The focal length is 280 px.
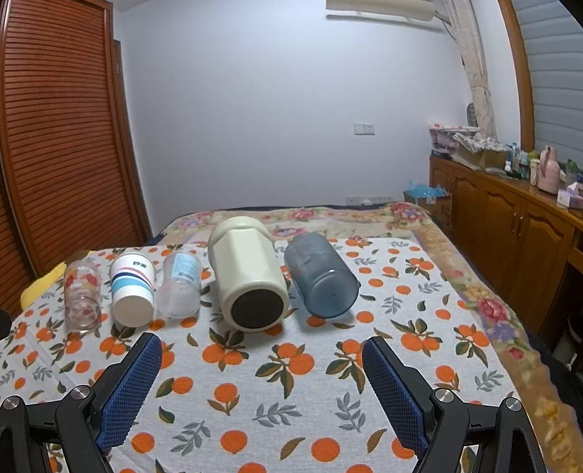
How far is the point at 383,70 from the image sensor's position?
1.833 metres

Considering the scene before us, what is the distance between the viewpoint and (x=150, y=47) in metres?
1.718

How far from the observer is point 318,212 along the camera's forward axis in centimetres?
146.0

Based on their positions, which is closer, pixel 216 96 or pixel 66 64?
pixel 66 64

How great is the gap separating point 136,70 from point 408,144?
2405 millimetres

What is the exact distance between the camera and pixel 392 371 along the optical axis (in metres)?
0.084

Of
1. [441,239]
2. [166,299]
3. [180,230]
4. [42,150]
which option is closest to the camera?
[166,299]

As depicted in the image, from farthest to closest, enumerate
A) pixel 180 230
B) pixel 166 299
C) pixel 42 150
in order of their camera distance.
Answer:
pixel 180 230 → pixel 42 150 → pixel 166 299

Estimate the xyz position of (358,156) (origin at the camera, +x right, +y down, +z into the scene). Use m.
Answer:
(0.551, -0.658, 2.134)

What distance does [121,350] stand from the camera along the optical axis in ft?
0.799

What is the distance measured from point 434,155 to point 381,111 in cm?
56.3

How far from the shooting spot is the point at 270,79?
1.894 meters

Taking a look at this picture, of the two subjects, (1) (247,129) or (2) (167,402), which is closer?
(2) (167,402)

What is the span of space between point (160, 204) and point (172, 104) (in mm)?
918

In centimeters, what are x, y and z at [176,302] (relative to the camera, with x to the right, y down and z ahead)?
(-13.2, 7.5, 29.1)

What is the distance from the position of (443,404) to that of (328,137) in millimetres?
2200

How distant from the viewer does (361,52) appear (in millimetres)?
1783

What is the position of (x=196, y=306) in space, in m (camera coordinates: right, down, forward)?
(-0.110, 0.081, 0.300)

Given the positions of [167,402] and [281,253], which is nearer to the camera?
[167,402]

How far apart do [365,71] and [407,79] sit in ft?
1.202

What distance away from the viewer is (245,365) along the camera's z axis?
0.773 ft

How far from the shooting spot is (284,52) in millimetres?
1802

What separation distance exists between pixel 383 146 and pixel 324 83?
688 millimetres
